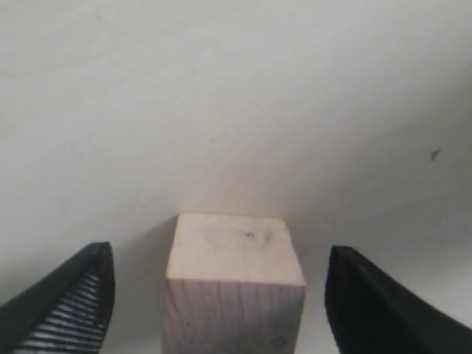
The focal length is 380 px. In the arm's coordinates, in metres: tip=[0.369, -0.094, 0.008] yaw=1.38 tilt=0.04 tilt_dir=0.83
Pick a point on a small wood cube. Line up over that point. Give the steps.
Small wood cube: at (236, 284)
Going straight down, the gripper lands at: (225, 272)
Gap right in the image ≈ 0.002 m
Gap up in the image ≈ 0.005 m (as if seen from straight overhead; perspective puts the point's pixel below the landing spot)
Image right, in the arm's axes = (cos(yaw), sin(yaw)) = (cos(1.38), sin(1.38)) = (0.190, 0.982)
Image up, in the arm's axes = (-sin(yaw), cos(yaw)) = (-0.982, 0.190)
Move = gap right × image right + gap up × image up = 0.002 × (0.190, 0.982) + 0.005 × (-0.982, 0.190) = (-0.005, 0.003) m
New position = tip + move = (0.369, -0.094) + (-0.005, 0.003) = (0.364, -0.091) m
Length of the move = √((-0.005)² + 0.003²) = 0.006 m
Already lined up (within 0.02 m)? 0.006 < 0.02, so yes
